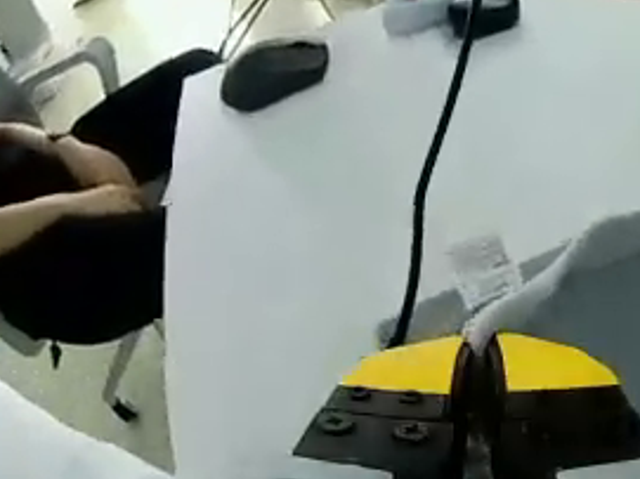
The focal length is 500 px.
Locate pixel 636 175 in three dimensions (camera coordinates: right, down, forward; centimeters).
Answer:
(17.6, -3.0, 23.9)

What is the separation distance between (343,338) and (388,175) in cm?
11.0

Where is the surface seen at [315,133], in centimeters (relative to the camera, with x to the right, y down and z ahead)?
(-0.4, -7.7, 36.0)

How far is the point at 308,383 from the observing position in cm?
25.3

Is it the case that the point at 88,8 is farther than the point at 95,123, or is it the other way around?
the point at 88,8

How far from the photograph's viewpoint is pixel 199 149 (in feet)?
1.305

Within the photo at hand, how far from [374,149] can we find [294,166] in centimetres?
5.8

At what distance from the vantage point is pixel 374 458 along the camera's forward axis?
77mm

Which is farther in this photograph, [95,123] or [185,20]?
[185,20]

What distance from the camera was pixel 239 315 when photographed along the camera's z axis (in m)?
0.293

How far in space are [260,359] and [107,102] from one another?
2.496 ft

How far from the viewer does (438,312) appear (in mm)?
245

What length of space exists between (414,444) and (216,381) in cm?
21.3

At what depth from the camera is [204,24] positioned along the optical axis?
2418mm

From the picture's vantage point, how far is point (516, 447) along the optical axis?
0.072 meters

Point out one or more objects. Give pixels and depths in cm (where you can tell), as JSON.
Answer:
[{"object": "black mouse", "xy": [272, 71], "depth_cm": 38.7}, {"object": "white table", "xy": [629, 107], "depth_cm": 26.6}, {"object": "black cable", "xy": [440, 130]}]

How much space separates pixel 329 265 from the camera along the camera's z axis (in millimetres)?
289

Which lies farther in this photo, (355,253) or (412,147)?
(412,147)
